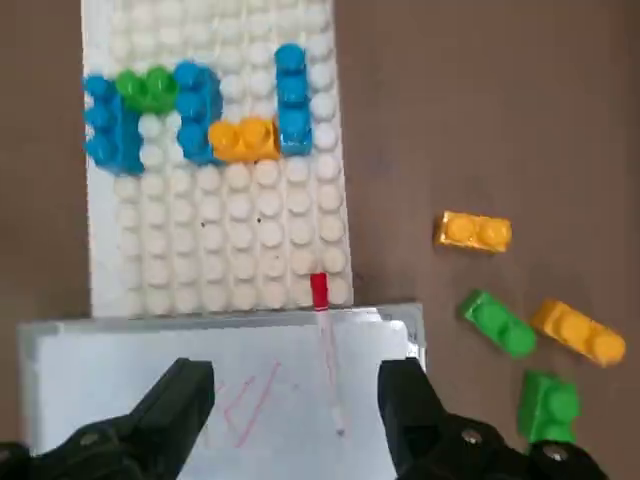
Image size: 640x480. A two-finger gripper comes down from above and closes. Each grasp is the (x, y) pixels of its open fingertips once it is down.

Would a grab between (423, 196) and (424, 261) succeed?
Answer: No

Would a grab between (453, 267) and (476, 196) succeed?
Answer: Yes

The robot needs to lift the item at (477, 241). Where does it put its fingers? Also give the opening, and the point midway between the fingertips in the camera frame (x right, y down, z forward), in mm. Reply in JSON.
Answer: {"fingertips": [[465, 258], [473, 206]], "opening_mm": 52, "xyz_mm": [144, -12, 381]}

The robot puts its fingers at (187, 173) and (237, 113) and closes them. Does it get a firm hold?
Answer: Yes

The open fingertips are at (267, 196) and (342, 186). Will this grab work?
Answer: No

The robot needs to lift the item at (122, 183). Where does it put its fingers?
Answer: [[171, 143], [235, 84]]

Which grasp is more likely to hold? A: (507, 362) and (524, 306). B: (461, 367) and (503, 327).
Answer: A

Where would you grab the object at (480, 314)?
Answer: [[475, 341], [512, 301]]

